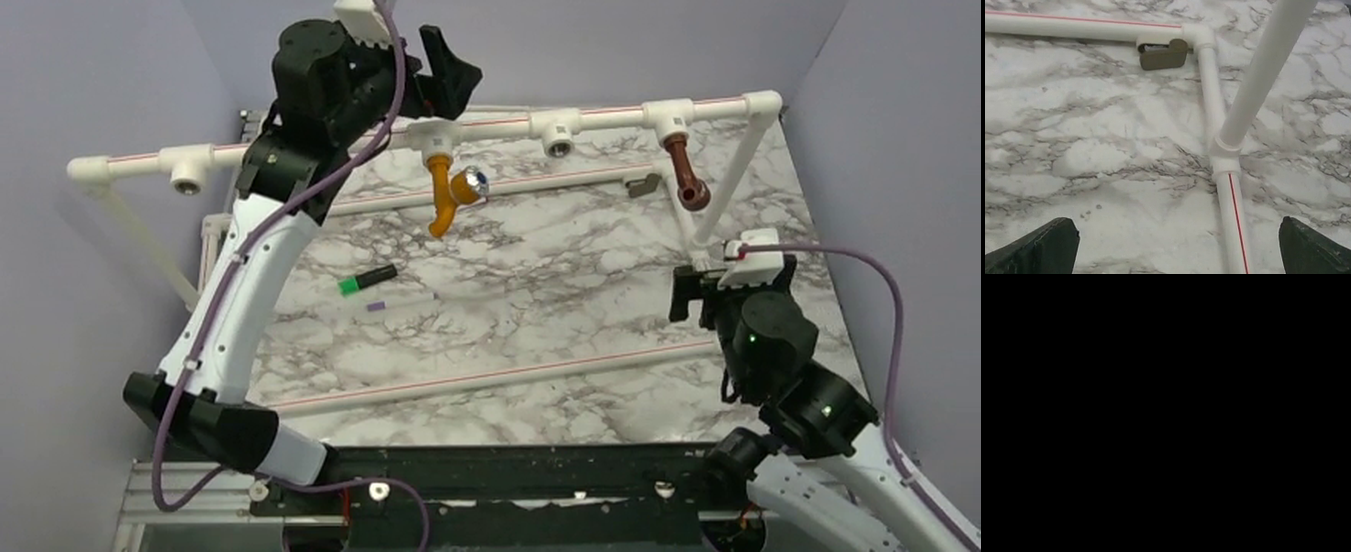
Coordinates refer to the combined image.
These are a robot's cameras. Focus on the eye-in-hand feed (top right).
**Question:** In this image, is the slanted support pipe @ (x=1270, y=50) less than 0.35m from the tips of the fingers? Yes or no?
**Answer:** Yes

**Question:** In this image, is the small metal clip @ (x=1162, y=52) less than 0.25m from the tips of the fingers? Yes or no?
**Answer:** No

